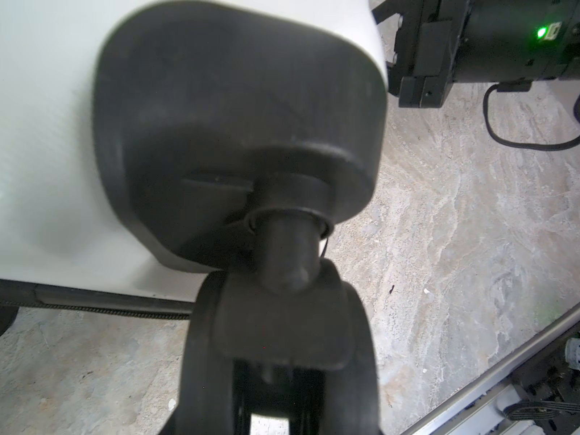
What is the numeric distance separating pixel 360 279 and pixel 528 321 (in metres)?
0.229

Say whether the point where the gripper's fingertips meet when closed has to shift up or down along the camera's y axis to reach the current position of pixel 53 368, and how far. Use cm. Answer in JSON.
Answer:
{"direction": "down", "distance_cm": 7.5}

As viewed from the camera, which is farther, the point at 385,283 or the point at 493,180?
the point at 493,180

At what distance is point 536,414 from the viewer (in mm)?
283

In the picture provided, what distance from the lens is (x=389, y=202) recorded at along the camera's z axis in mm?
336

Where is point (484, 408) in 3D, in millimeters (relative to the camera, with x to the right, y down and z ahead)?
(219, 202, 287)

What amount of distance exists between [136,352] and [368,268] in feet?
0.871

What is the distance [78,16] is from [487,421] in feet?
1.430

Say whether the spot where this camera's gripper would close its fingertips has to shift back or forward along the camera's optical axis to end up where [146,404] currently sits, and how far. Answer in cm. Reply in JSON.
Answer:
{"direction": "forward", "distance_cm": 11.9}

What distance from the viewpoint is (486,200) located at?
37.4cm

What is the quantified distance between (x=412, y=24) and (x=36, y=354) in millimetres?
402

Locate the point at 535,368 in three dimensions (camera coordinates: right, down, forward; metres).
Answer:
(0.283, 0.164, 0.304)

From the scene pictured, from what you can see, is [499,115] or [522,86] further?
[499,115]

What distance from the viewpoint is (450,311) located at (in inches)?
12.29

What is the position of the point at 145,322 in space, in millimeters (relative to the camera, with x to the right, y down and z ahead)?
(-146, 98, 227)

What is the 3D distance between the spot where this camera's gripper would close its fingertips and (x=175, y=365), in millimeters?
187

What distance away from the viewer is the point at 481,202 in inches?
14.63

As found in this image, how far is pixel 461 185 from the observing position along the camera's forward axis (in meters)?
0.372

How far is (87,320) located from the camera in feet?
0.708

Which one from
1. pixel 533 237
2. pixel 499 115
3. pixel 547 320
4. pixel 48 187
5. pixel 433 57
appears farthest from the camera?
pixel 499 115

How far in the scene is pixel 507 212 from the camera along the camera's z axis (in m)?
0.377

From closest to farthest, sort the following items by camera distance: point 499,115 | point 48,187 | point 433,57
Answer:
point 48,187 < point 433,57 < point 499,115

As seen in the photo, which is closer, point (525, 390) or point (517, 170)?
point (525, 390)

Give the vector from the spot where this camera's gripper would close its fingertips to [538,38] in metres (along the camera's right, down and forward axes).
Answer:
(0.152, -0.152, 0.071)

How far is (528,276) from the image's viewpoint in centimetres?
35.4

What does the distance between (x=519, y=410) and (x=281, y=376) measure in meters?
0.388

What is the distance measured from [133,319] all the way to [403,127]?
0.415m
